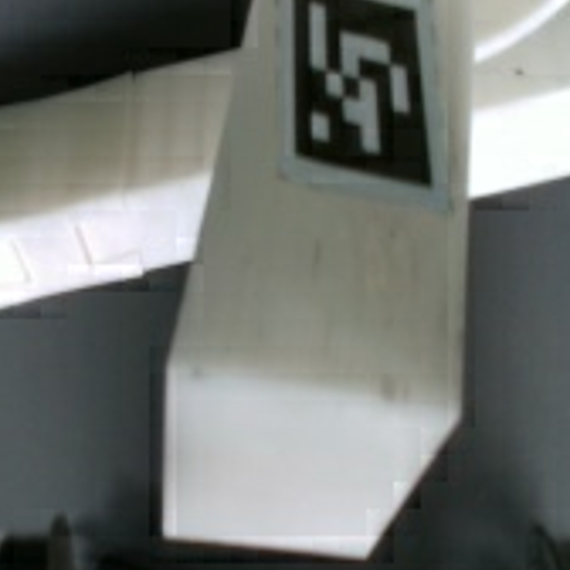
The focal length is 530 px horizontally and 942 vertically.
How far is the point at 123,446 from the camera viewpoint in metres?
0.27

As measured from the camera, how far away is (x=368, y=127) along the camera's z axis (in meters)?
0.08

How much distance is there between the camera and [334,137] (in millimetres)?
79

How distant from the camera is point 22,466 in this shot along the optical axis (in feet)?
0.90

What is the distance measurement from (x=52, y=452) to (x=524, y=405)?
0.807ft

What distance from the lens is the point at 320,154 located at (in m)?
0.08

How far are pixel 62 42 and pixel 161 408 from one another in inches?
4.89

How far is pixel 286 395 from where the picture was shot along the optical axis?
0.216ft

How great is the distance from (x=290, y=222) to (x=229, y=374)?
1.6cm

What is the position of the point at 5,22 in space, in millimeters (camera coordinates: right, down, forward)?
(-85, -45, 160)

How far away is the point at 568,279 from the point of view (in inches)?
9.46

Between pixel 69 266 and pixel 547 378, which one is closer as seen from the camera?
pixel 69 266

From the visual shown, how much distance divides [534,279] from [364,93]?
18.3cm

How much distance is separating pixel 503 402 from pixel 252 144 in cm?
24.4

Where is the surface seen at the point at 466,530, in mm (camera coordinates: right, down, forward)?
(118, 90, 356)

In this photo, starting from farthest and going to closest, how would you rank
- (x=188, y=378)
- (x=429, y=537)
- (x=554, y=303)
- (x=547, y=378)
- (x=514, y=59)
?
(x=429, y=537), (x=547, y=378), (x=554, y=303), (x=514, y=59), (x=188, y=378)

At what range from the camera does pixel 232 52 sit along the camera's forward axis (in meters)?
0.17

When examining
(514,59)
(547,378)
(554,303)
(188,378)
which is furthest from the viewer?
(547,378)

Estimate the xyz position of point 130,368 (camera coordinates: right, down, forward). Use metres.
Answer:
(-0.071, 0.022, 0.245)

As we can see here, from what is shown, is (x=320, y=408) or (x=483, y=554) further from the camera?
(x=483, y=554)

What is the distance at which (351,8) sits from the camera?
8.9 cm

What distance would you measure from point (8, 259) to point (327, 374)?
0.424 ft
